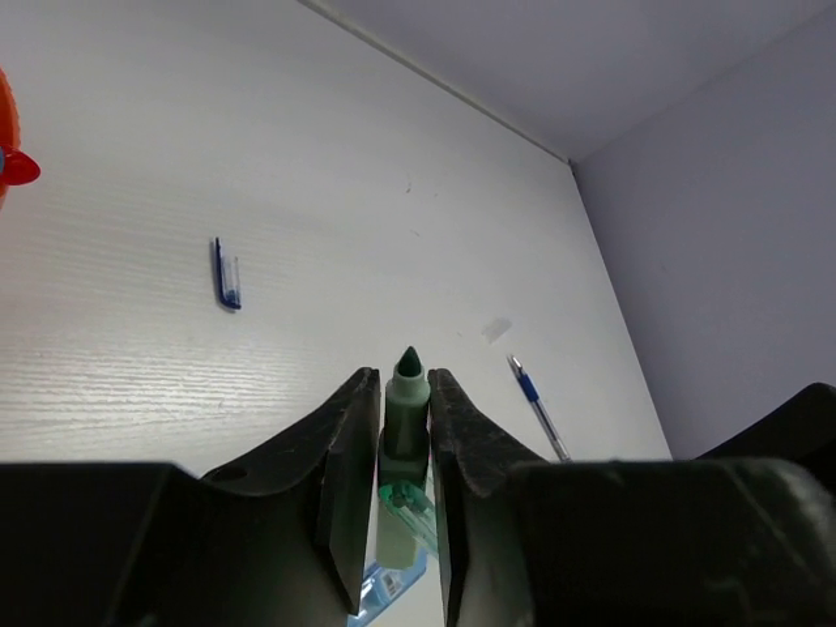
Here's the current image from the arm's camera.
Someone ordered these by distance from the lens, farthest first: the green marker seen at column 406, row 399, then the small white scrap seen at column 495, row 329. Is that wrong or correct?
wrong
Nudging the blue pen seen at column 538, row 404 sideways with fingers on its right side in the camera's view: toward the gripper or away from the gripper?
toward the gripper
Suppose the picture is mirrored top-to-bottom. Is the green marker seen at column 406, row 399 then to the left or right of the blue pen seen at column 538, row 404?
left
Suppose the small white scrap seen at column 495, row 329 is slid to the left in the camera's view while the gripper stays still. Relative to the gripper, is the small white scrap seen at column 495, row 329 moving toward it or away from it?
toward it
